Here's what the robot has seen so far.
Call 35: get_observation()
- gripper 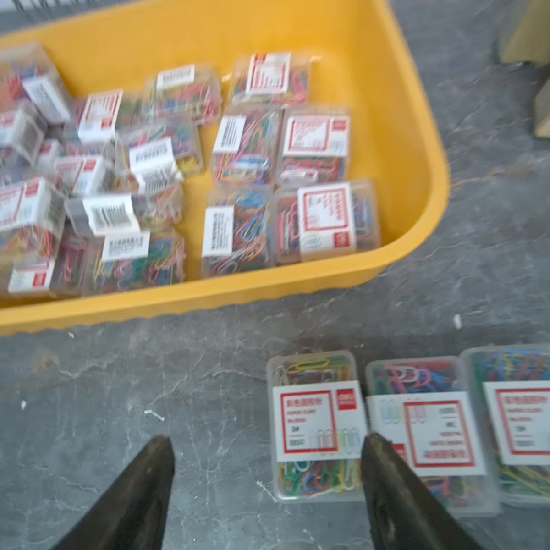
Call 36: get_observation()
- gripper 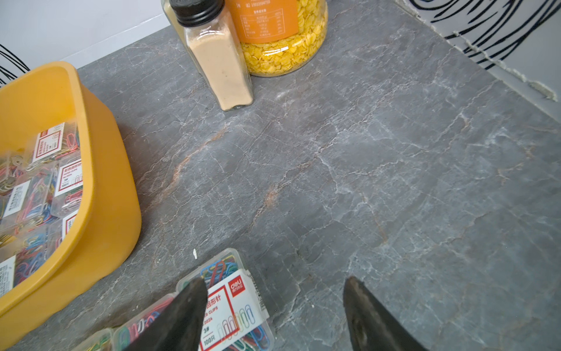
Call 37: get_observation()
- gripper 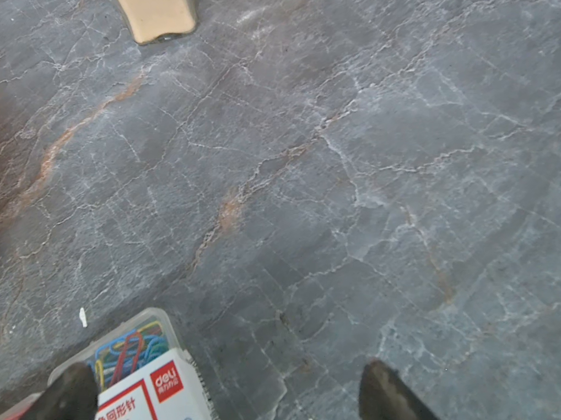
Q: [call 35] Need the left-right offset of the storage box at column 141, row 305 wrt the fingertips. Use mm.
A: Maybe 64 mm left.
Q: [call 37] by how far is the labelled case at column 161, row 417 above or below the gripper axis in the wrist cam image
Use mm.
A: Move 46 mm down.
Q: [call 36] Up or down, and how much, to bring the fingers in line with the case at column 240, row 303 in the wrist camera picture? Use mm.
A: 47 mm down in the wrist view.
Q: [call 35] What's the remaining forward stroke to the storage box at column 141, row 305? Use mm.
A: Looks like 69 mm.
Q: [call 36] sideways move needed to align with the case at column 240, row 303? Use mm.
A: Close to 25 mm left.
